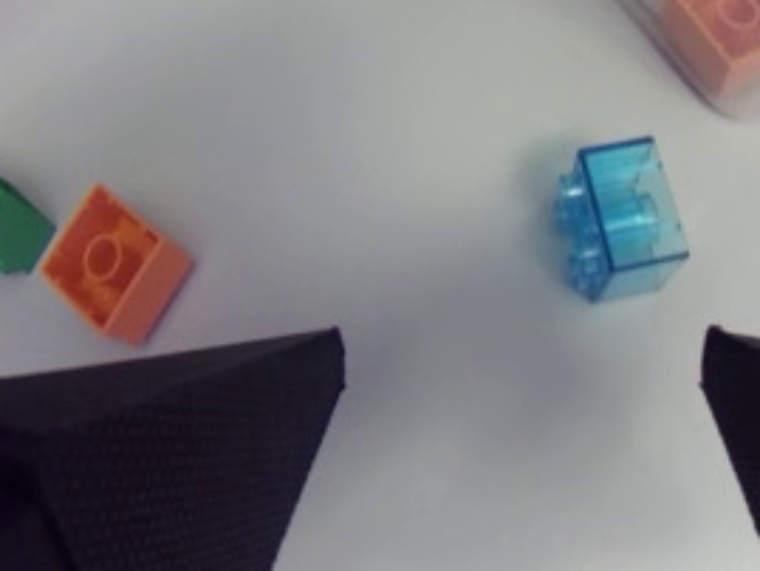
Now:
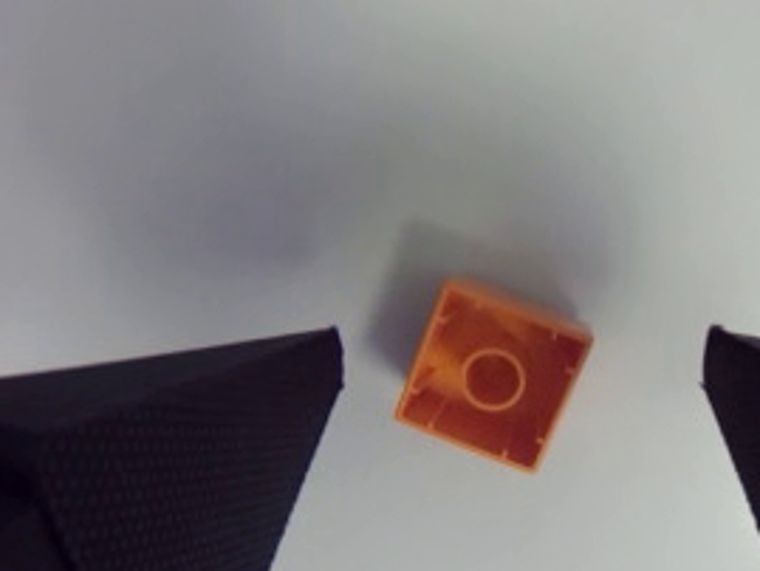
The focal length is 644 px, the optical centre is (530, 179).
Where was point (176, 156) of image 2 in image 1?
[12, 109]
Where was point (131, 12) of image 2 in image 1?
[25, 17]
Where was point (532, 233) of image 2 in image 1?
[185, 192]
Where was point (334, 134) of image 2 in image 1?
[99, 109]
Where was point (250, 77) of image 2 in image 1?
[69, 68]
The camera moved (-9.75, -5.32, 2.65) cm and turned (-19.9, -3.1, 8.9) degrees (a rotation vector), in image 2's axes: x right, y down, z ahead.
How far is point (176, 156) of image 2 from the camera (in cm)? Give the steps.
In image 1: (12, 109)
Lens distortion: too large to triangulate
Depth by eye ≈ 15.2 cm
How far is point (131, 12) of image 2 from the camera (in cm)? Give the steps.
In image 1: (25, 17)
Lens distortion: too large to triangulate
Depth by eye ≈ 15.6 cm
